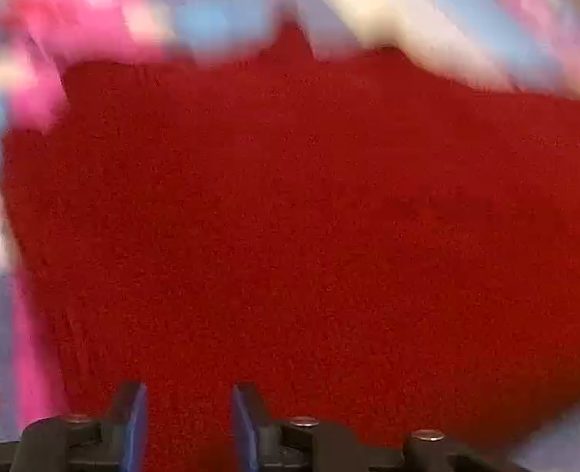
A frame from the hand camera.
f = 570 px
I want to know how far the surface at column 383, row 154 is from the camera. -> ~37.9 centimetres.
Can you see a red knitted garment? -> Yes.
Which object lies further away from the lens, the surface at column 306, row 448 or the surface at column 84, row 277? -> The surface at column 84, row 277.
